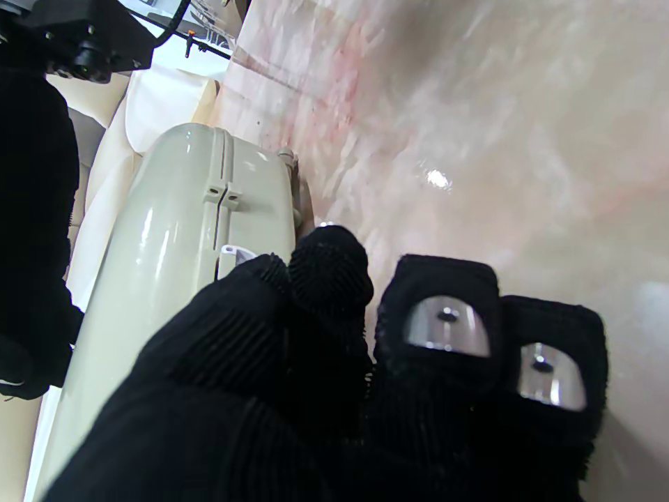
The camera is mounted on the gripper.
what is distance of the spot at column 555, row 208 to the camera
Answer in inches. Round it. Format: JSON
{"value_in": 5}

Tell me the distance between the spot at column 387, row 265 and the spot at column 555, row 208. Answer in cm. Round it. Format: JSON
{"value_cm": 7}

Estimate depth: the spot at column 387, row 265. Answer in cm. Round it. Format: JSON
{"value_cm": 18}

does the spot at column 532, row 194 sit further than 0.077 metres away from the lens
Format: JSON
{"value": true}

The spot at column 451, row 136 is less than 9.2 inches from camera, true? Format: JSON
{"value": true}

